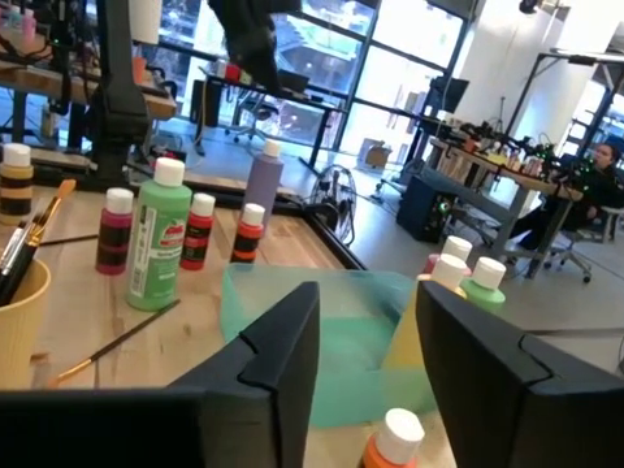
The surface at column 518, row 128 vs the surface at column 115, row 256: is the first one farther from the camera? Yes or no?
Yes
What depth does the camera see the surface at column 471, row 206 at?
The camera is 350.5 centimeters from the surface at column 471, row 206.
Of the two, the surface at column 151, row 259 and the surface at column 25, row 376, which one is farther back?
The more distant is the surface at column 151, row 259.
